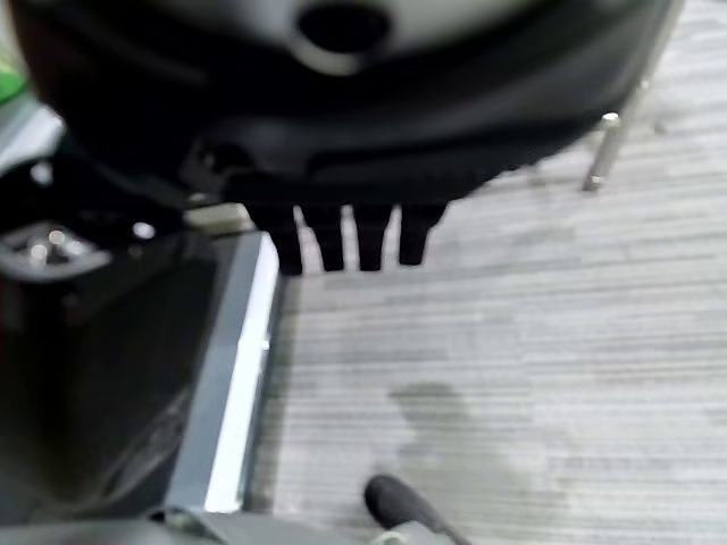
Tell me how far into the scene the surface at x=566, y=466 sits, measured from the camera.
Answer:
51.5 centimetres.
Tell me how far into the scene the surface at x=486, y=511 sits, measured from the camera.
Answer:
50.7 centimetres.
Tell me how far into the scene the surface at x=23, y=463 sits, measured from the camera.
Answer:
7.1 centimetres.
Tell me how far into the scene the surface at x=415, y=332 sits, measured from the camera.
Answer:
65.1 centimetres.
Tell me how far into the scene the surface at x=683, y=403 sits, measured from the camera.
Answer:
52.0 centimetres.
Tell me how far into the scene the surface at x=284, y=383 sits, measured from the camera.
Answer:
65.1 centimetres.
